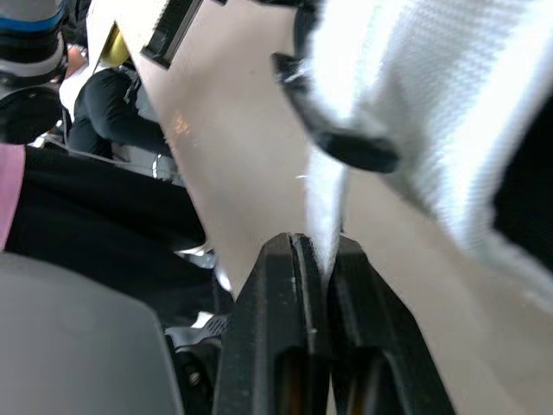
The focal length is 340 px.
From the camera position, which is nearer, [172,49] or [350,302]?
[350,302]

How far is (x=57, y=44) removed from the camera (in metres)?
0.26

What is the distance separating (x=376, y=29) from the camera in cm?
6.5

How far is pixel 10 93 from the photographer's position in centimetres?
26.4

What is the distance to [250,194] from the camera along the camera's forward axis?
19.8 centimetres

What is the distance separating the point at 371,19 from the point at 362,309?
56 mm

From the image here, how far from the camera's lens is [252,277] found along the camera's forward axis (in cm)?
6.8

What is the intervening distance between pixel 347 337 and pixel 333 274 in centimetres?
1.4

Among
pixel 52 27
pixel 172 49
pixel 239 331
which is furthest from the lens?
pixel 52 27

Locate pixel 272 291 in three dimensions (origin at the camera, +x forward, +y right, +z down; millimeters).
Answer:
(63, -1, 16)

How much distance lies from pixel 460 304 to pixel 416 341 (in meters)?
0.07

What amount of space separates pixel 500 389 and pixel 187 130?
0.24 m

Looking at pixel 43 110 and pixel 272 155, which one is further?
pixel 43 110

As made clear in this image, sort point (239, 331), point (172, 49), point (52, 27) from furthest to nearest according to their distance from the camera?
point (52, 27) > point (172, 49) > point (239, 331)

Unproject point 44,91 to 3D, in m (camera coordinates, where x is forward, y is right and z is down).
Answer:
(0.279, -0.197, -0.098)

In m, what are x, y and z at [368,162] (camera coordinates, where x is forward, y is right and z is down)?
(0.063, 0.017, -0.009)

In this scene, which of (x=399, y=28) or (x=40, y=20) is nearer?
(x=399, y=28)

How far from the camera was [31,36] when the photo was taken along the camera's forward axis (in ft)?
0.77

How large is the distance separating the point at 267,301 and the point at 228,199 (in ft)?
0.51

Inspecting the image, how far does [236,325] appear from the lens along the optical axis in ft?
0.20

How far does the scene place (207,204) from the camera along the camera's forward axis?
0.22 meters

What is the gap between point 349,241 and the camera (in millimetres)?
75

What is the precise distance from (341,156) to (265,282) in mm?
28
